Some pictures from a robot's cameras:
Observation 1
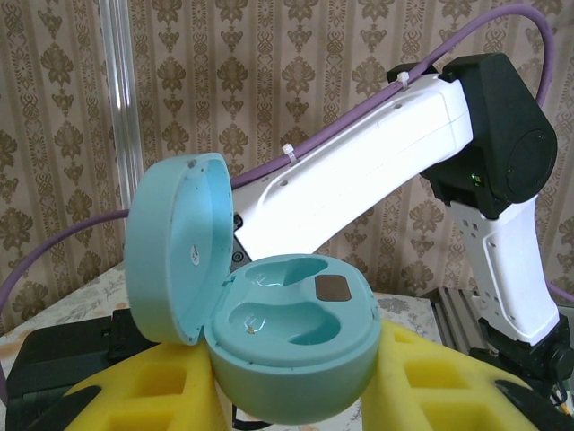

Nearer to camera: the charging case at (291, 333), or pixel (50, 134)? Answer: the charging case at (291, 333)
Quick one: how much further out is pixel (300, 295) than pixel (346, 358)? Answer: 2.2 centimetres
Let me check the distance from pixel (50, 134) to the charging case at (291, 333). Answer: 73.1 centimetres
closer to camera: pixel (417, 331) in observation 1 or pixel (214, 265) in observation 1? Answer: pixel (214, 265) in observation 1
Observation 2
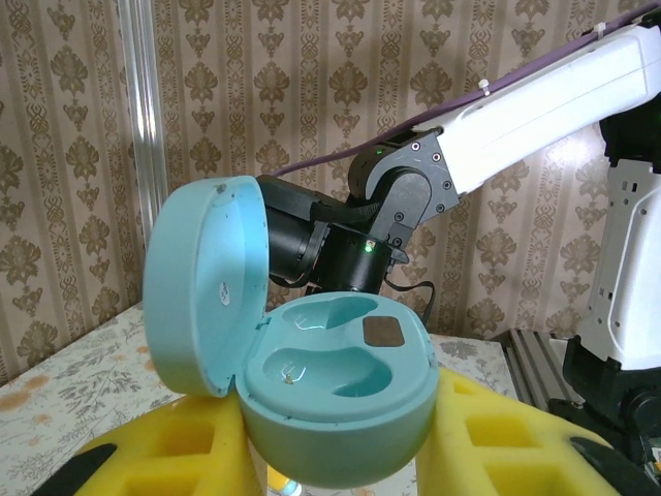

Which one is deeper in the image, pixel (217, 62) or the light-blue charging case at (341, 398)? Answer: pixel (217, 62)
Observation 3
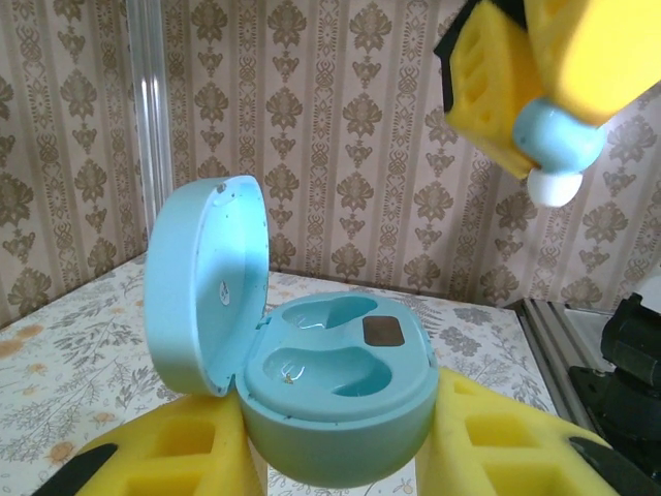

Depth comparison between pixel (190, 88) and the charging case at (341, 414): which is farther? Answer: pixel (190, 88)
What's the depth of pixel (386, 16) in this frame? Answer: 63.7 centimetres
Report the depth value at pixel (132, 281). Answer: 68.2 centimetres
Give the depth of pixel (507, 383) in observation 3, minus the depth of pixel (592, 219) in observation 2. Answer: -17.0 centimetres
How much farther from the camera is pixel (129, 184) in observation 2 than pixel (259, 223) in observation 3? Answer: 67.9 centimetres
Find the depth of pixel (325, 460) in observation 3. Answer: 6.5 centimetres
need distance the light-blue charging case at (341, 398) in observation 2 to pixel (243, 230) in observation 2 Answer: 5.2 centimetres
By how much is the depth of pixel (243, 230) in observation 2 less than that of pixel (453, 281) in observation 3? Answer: 65.0 centimetres
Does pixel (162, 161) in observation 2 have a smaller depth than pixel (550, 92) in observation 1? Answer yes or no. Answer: no
